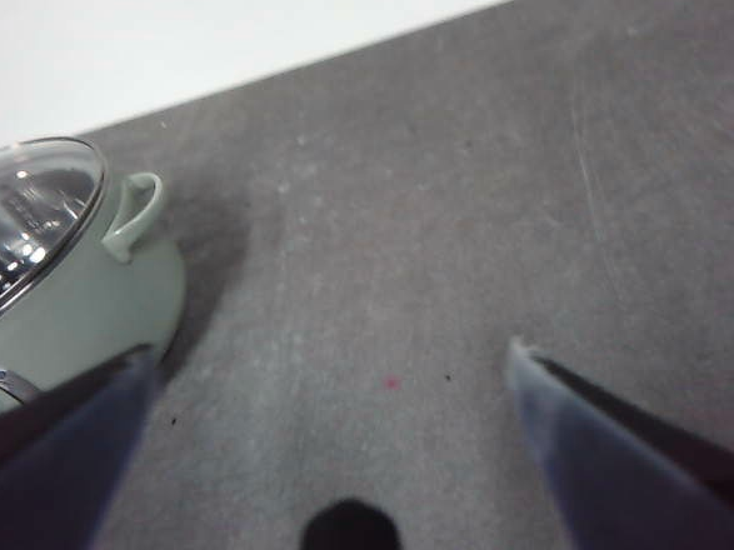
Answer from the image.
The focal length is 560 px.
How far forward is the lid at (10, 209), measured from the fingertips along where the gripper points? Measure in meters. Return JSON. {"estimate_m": 0.325}
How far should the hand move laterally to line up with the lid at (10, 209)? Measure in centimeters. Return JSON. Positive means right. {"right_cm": -26.9}
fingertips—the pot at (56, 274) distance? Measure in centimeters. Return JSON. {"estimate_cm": 27.2}
